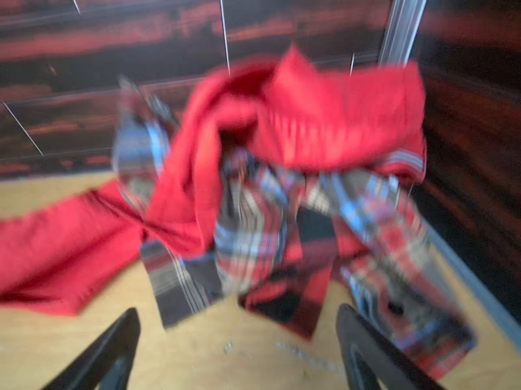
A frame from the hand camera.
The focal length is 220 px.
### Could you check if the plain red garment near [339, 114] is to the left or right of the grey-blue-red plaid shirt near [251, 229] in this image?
Right

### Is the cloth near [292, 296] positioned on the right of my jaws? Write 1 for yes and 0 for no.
1

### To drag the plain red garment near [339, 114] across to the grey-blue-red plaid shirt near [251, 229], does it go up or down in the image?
Down

